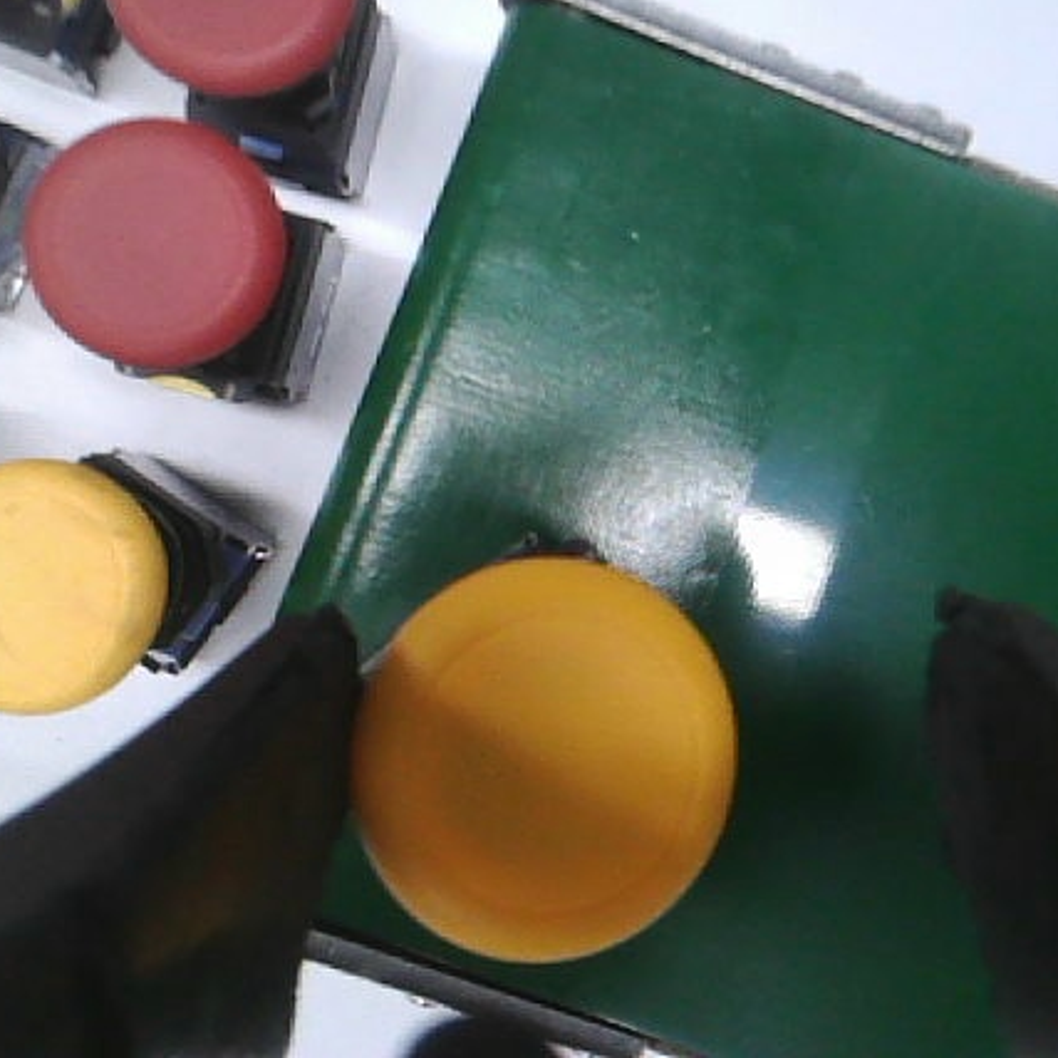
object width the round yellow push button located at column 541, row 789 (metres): 0.040
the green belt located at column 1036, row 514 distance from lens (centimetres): 20.3
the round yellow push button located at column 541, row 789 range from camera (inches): 4.8
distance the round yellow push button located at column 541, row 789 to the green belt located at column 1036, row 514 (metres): 0.113
